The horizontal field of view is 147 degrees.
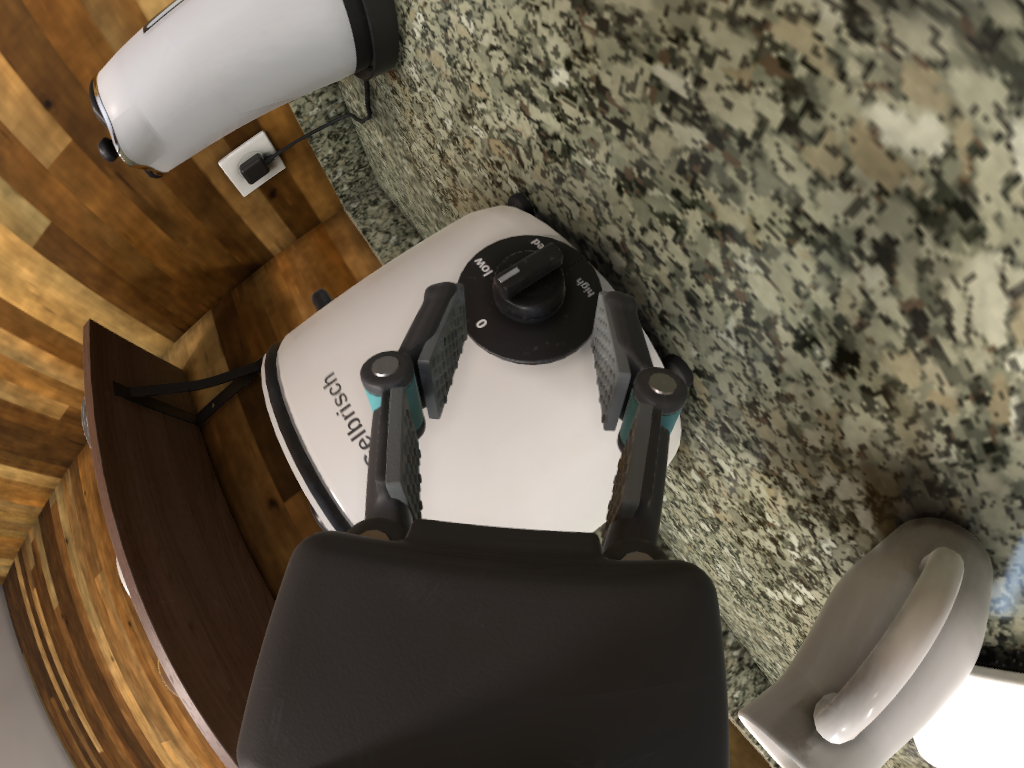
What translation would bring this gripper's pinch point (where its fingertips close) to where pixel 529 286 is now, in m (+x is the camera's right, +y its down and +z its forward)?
(0.002, -0.027, 0.038)

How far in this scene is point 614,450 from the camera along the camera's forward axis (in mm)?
192

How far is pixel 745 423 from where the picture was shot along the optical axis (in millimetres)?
181

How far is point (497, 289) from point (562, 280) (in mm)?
30

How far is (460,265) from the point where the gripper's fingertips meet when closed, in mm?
85

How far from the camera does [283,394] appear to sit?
0.605ft

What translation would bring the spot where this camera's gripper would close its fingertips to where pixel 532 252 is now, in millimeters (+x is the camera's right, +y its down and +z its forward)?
(4, -45, 44)

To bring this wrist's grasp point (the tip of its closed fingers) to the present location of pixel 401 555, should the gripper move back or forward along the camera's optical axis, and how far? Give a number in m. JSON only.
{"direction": "back", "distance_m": 0.081}

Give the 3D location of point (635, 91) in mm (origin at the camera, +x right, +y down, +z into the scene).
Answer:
(44, -104, 112)

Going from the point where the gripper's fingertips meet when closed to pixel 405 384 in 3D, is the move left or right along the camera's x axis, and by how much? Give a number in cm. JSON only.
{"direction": "left", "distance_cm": 3.3}

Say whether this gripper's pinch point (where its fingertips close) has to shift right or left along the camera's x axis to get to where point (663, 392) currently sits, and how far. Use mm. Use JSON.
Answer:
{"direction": "right", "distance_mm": 33}

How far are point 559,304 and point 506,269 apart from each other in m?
0.031

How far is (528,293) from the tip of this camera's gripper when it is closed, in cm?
4.4

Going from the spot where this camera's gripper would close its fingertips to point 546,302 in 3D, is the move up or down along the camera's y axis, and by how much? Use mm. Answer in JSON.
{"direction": "up", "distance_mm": 19}

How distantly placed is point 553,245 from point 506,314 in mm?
38

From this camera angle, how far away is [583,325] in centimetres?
18.2

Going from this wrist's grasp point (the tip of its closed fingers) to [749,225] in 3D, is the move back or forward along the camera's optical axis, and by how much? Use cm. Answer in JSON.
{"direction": "back", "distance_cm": 2.4}

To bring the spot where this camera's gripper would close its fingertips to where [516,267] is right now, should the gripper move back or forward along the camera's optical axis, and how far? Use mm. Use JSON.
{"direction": "forward", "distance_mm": 27}

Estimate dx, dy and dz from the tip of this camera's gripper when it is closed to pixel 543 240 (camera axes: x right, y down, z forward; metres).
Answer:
(0.011, -0.057, 0.062)

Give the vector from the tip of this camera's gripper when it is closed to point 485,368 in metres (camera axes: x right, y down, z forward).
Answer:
(-0.017, 0.010, 0.043)
